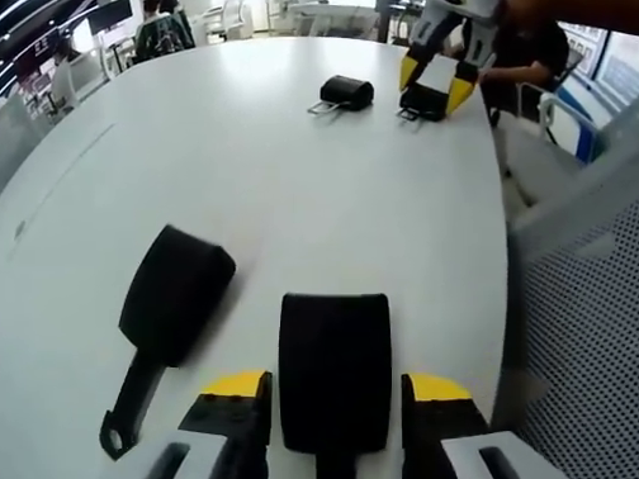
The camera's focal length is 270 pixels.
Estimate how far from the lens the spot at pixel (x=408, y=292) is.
Roughly 149 mm
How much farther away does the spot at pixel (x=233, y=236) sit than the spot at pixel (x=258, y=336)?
Roughly 38 mm
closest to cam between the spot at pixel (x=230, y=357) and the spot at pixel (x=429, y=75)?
The spot at pixel (x=230, y=357)
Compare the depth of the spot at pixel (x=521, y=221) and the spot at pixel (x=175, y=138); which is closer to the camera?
The spot at pixel (x=521, y=221)
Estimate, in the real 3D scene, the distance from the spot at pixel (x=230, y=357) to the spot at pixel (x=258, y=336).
Roughly 20 mm
